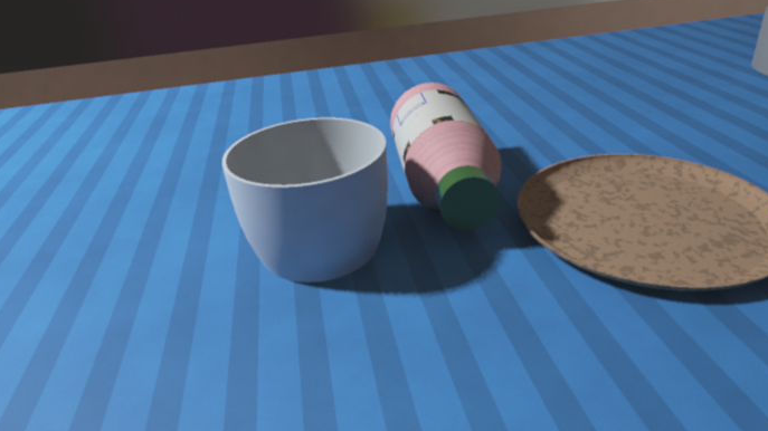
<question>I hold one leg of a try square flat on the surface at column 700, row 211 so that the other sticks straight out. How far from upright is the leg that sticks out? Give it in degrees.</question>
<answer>0°.</answer>
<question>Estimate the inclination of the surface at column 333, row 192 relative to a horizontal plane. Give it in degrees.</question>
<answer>90°.</answer>
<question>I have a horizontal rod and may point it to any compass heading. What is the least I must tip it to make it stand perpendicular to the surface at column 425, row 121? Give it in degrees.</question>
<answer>64°.</answer>
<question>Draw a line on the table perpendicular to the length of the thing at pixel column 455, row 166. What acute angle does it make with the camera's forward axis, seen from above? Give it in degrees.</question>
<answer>84°.</answer>
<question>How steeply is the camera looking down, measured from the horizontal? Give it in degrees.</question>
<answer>31°.</answer>
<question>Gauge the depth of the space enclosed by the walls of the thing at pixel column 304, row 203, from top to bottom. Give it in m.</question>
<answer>0.054 m.</answer>
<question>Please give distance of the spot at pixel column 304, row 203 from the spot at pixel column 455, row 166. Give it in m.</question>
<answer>0.083 m.</answer>
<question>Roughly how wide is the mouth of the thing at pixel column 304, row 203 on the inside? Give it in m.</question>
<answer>0.076 m.</answer>
